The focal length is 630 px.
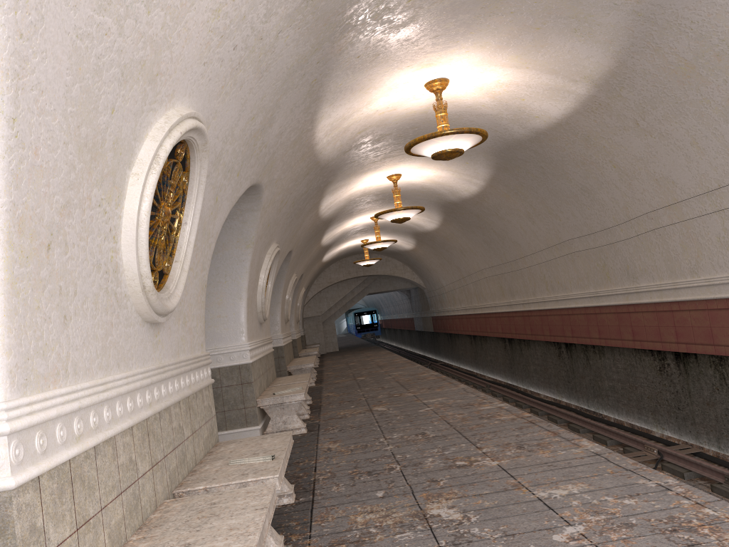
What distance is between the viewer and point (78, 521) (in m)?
2.33

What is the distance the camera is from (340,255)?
2471 cm

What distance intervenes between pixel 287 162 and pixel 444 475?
12.7ft

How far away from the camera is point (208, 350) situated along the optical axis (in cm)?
786

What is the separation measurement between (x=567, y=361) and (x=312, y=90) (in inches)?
351

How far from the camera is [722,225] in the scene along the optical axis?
7.03 meters

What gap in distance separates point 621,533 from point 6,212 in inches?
129

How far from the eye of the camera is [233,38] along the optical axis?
12.1 ft

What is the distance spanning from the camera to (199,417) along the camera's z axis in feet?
15.0

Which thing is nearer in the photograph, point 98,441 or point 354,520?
point 98,441

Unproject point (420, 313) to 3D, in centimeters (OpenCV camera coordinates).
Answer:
(271, 192, 3060)

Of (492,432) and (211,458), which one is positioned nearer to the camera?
(211,458)

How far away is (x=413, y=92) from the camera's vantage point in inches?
308

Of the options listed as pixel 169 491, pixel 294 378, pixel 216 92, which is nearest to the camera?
pixel 169 491

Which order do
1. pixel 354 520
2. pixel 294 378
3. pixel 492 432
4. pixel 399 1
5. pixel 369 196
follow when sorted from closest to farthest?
1. pixel 354 520
2. pixel 399 1
3. pixel 492 432
4. pixel 294 378
5. pixel 369 196

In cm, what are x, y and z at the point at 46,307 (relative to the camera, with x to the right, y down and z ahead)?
(-114, 12, 226)

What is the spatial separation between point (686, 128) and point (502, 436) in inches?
149

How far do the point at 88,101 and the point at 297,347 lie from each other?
17.7 metres

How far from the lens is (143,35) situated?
2.69 meters

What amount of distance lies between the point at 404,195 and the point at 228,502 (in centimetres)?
1185

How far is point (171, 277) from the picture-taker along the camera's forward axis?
3.91 meters

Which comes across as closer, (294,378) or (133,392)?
(133,392)

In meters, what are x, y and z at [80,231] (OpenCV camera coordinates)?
(-1.15, -0.17, 2.55)
